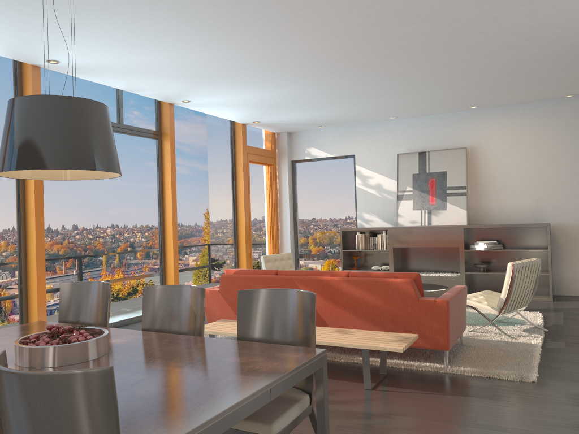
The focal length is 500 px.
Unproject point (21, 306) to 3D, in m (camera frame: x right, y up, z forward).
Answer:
(-2.94, -1.03, 5.50)

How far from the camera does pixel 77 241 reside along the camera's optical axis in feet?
20.3

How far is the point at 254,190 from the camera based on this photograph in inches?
382

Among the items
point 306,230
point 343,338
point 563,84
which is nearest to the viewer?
point 343,338

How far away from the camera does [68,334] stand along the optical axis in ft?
8.08

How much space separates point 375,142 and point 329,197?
1.42 m

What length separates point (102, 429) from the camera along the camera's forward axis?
134 centimetres

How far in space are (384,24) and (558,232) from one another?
17.2 feet

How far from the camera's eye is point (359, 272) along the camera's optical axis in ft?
15.2

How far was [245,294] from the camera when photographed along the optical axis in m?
2.77

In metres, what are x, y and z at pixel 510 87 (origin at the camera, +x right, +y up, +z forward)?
(3.18, 1.80, 7.22)

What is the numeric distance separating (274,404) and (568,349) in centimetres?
377

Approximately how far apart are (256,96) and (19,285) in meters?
3.91

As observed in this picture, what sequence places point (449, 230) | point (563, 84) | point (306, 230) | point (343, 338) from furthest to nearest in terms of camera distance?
point (306, 230) > point (449, 230) > point (563, 84) > point (343, 338)

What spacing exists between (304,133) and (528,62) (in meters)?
4.90

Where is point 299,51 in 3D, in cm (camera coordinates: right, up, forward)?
(11, 172, 537)

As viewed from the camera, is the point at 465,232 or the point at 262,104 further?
the point at 465,232

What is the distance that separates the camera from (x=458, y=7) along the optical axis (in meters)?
4.36

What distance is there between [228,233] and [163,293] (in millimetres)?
5919

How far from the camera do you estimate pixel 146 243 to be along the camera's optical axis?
7.21 meters

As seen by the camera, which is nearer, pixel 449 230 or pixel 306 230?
pixel 449 230

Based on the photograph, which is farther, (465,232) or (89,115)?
(465,232)

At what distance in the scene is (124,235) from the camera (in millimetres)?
6859
